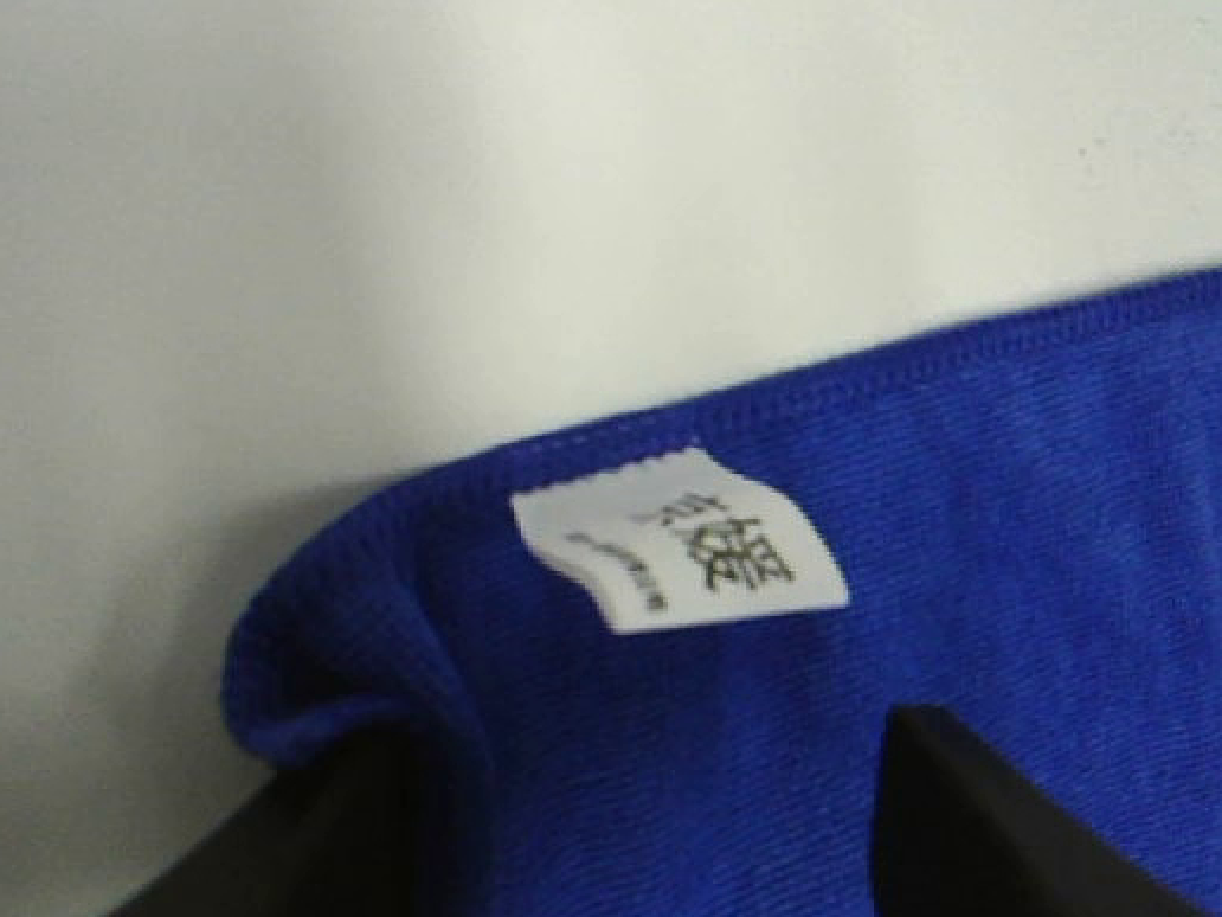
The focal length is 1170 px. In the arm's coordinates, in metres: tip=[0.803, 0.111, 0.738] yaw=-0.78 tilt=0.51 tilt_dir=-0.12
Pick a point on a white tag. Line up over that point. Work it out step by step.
White tag: pixel (678, 558)
Going straight down, the gripper lands at: (581, 761)
Gap right in the picture ≈ -0.001 m
Gap up in the picture ≈ 0.026 m
Picture right, in the arm's axes = (cos(yaw), sin(yaw)) = (cos(-0.78), sin(-0.78)) = (0.711, -0.703)
Picture up, in the arm's axes = (-sin(yaw), cos(yaw)) = (0.703, 0.711)
Move = gap right × picture right + gap up × picture up = -0.001 × (0.711, -0.703) + 0.026 × (0.703, 0.711) = (0.018, 0.019) m
Target = tip + move = (0.803, 0.111) + (0.018, 0.019) = (0.821, 0.130) m
Length of the move = √(0.018² + 0.019²) = 0.026 m
Lined up before the move (within 0.02 m)? 0.026 ≥ 0.02, so no
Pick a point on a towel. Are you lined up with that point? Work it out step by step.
Towel: pixel (1017, 543)
Going straight down, the gripper lands at: (581, 761)
Gap right in the picture ≈ 0.065 m
Gap up in the picture ≈ 0.024 m
Picture right, in the arm's axes = (cos(yaw), sin(yaw)) = (cos(-0.78), sin(-0.78)) = (0.711, -0.703)
Picture up, in the arm's axes = (-sin(yaw), cos(yaw)) = (0.703, 0.711)
Move = gap right × picture right + gap up × picture up = 0.065 × (0.711, -0.703) + 0.024 × (0.703, 0.711) = (0.063, -0.029) m
Target = tip + move = (0.803, 0.111) + (0.063, -0.029) = (0.866, 0.082) m
Length of the move = √(0.063² + (-0.029)²) = 0.069 m
Lined up (within 0.02 m)? 0.069 ≥ 0.02, so no
